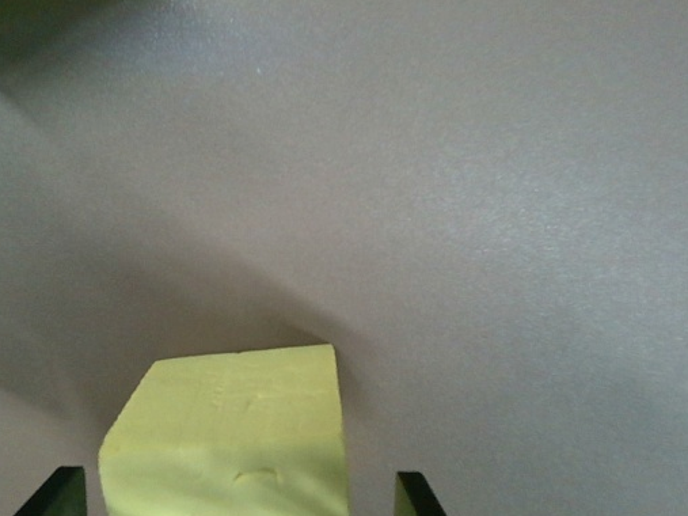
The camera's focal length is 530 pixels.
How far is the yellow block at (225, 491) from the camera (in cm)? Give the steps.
Actual size ~ 6.0 cm
Edge pixels: (107, 502), (346, 481)
Size in the image = sqrt((346 - 107)**2 + (502 - 481)**2) = 240 px
Distance = focal length * actual size / size in the image = 530 * 6.0 / 240 = 13.2 cm
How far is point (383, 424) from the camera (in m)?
0.189
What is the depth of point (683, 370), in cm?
17.7
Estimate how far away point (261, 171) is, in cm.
16.5
